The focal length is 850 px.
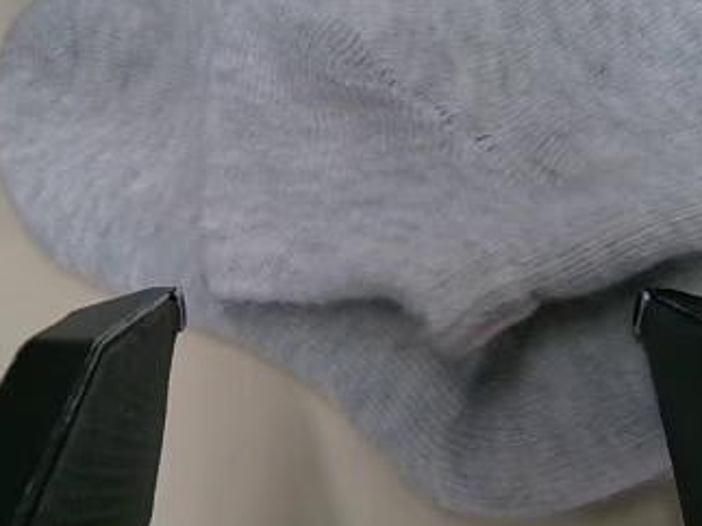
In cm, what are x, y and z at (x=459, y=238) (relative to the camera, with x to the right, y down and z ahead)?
(1.5, -0.4, 12.0)

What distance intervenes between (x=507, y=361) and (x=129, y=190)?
0.303 feet

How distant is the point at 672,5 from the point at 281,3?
2.84 inches

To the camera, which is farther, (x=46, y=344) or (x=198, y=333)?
(x=198, y=333)

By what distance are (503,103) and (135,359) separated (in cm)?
6.8

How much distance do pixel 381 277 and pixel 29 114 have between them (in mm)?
113

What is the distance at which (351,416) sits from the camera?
12.8cm

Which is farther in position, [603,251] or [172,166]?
[172,166]

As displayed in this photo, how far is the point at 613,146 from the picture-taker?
0.11 meters

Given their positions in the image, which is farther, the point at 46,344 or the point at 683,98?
the point at 683,98

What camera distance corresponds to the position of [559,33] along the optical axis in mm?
125

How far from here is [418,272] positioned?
0.12 m

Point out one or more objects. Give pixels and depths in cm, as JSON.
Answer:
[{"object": "socks", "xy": [540, 164], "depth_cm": 11.8}]

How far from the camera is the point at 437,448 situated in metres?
0.12

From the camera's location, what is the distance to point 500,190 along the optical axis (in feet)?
0.39

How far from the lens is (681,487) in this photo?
0.302ft

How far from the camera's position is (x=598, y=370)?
107 mm

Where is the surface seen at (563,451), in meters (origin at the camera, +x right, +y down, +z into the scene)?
(0.027, 0.024, 0.108)
